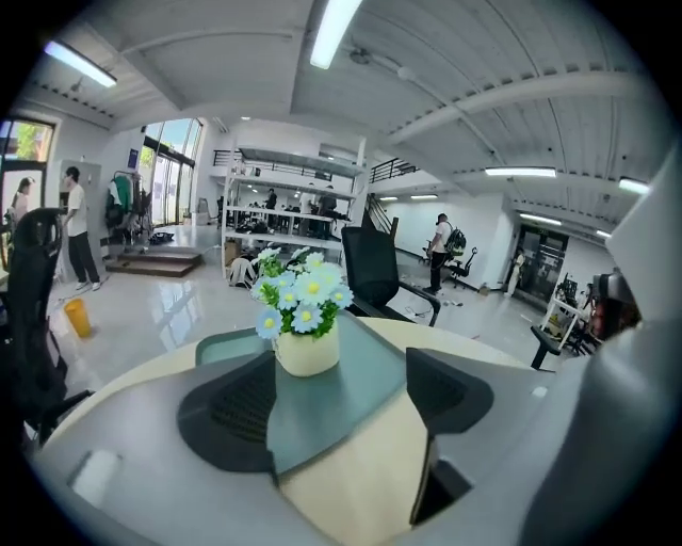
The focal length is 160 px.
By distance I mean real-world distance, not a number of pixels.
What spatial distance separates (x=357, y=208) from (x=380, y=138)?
1548 millimetres

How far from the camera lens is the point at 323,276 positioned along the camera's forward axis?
18.1cm

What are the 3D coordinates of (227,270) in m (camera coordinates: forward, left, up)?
(2.044, 1.641, 0.039)

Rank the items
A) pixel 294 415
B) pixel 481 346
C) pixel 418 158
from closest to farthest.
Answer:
pixel 294 415 < pixel 481 346 < pixel 418 158

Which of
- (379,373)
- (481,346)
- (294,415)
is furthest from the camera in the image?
(481,346)

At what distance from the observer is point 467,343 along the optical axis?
0.374m

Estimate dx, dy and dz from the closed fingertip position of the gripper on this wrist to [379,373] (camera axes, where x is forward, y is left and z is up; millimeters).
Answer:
(137, -59, -121)

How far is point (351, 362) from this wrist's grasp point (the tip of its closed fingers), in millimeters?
189

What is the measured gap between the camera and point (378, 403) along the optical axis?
7.67 inches

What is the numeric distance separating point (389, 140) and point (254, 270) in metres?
3.339

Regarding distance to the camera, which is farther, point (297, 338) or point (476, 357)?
point (476, 357)

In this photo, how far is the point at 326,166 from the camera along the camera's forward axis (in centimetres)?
228.4

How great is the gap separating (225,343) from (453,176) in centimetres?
500.7

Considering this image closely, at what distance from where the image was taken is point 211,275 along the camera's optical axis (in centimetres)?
205.0

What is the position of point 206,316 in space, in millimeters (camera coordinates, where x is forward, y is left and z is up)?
(1324, 1370, -440)

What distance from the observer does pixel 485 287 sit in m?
3.646

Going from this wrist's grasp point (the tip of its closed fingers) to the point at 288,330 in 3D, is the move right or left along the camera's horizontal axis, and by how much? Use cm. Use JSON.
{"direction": "left", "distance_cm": 7.6}

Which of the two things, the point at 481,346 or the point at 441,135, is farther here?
the point at 441,135

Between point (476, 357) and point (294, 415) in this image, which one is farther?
point (476, 357)

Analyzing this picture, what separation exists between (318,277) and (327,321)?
0.204ft

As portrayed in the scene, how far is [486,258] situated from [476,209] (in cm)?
140.6

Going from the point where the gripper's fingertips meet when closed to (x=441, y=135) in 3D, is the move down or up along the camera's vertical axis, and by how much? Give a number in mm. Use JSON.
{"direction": "up", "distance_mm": 2445}

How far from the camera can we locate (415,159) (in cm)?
289.3

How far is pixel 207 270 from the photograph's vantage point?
2153mm

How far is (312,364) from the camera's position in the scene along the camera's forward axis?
0.214 m

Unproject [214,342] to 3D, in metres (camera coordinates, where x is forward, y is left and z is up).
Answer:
(0.233, 0.228, -0.126)

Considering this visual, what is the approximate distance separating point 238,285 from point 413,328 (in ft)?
7.258
